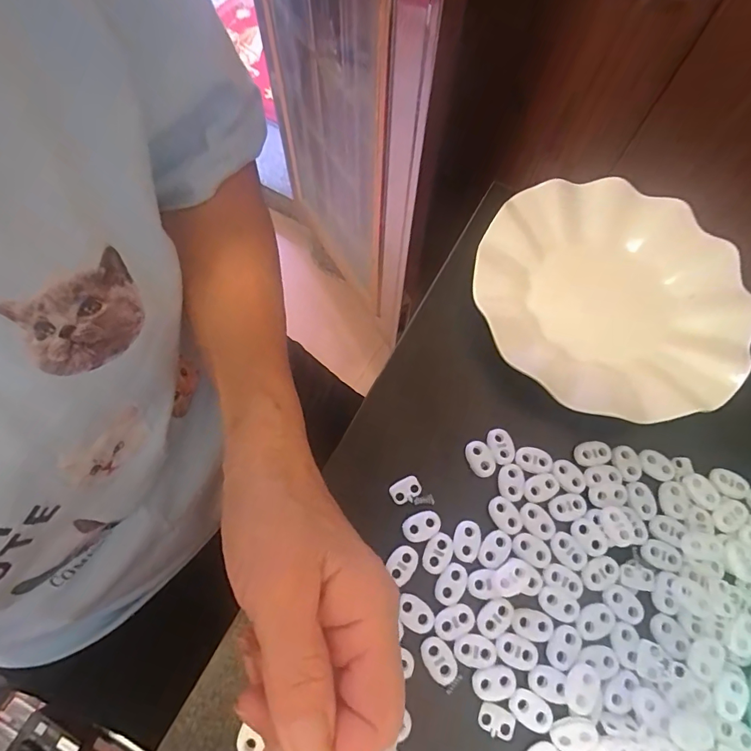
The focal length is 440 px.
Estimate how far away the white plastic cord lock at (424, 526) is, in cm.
25.6
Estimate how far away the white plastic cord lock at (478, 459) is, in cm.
27.2
